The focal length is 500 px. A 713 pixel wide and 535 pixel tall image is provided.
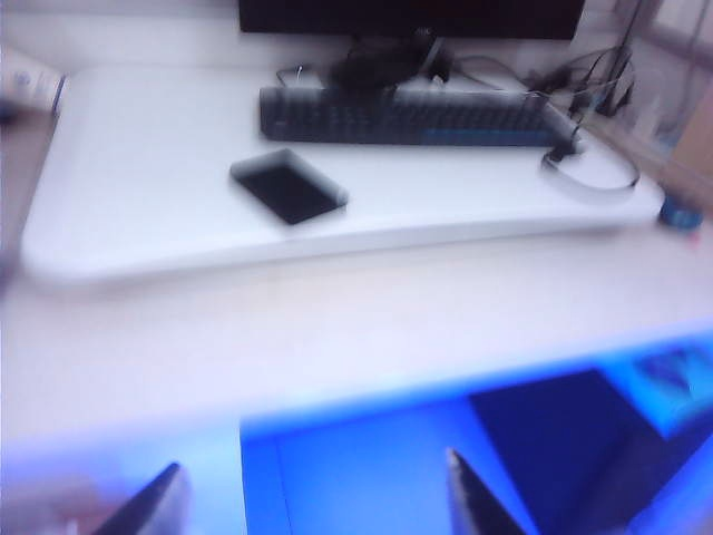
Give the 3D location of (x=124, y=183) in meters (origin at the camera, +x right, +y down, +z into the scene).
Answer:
(-0.256, -0.091, 0.539)

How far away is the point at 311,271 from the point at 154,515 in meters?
0.479

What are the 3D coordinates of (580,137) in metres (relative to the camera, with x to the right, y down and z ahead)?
(0.324, -0.198, 0.767)

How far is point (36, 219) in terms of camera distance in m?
0.478

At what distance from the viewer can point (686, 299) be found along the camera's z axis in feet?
1.961

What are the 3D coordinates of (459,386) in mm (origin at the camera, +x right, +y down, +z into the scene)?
(90, 113, 487)

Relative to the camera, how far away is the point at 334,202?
54.1 cm

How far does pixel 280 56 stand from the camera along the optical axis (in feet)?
2.729

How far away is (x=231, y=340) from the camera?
47.1 centimetres

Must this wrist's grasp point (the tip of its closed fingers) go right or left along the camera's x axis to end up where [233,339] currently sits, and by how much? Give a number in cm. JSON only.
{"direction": "left", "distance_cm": 11.5}

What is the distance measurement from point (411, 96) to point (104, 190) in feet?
1.467

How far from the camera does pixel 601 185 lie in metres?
0.663

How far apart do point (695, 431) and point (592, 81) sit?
66.1cm

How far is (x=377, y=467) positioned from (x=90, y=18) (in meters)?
1.028

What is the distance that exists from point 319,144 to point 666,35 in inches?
27.79

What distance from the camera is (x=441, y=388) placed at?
0.481m

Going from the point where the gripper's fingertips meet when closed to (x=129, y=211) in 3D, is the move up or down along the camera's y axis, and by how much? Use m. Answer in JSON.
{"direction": "up", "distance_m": 0.095}

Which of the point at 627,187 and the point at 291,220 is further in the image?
the point at 627,187

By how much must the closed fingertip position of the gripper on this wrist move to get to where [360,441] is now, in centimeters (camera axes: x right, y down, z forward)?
(-0.4, 38.1, 113.2)

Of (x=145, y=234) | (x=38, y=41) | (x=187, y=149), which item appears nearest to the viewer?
(x=145, y=234)

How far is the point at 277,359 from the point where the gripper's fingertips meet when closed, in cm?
37.7

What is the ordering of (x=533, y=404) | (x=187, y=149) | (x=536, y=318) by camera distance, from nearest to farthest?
(x=536, y=318)
(x=187, y=149)
(x=533, y=404)

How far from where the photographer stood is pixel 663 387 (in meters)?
0.835

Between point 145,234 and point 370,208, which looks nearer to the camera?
point 145,234

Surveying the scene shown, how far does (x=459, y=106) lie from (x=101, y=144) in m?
0.482

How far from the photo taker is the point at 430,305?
21.19 inches

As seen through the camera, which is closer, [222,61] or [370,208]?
[370,208]
